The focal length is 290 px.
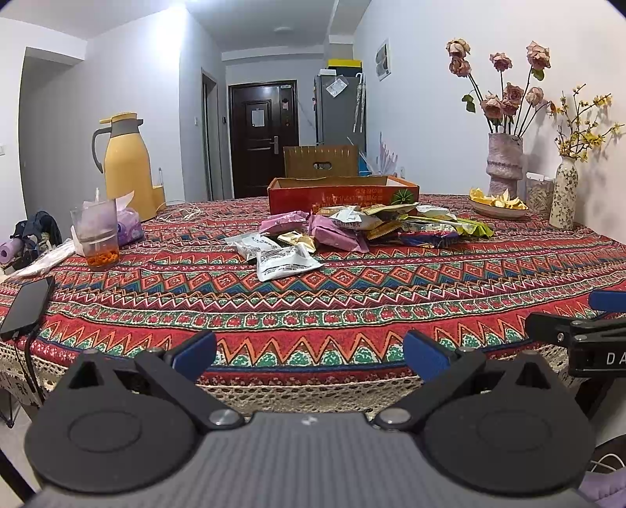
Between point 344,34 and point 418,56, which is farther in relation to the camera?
point 344,34

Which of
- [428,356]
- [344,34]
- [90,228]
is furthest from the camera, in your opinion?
[344,34]

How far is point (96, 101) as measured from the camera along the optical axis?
7.505ft

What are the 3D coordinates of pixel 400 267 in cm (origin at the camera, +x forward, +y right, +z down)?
(37.2, 11.7, 0.8)

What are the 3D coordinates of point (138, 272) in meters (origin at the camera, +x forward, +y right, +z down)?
(0.365, -0.246, 0.016)

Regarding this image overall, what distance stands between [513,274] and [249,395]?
36.0cm

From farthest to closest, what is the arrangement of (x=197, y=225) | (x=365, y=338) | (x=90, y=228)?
(x=197, y=225) → (x=90, y=228) → (x=365, y=338)

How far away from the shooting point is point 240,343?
234 millimetres

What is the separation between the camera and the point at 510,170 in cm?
74.8

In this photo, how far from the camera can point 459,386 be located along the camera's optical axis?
69 mm

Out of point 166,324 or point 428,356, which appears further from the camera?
point 166,324

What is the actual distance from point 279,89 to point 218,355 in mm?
5157

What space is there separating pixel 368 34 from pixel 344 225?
3134 mm

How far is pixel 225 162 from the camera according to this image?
176.09 inches

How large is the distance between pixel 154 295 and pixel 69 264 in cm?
28.5

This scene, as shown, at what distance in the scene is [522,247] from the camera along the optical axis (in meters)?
0.430

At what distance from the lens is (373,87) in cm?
257.5

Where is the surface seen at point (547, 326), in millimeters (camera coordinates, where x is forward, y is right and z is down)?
(140, 154, 43)

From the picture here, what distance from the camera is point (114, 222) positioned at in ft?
1.333

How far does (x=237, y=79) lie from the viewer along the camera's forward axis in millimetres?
4235

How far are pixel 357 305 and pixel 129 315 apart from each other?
9.64 inches

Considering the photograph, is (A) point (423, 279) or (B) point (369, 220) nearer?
(A) point (423, 279)

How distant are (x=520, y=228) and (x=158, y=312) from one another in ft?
2.311
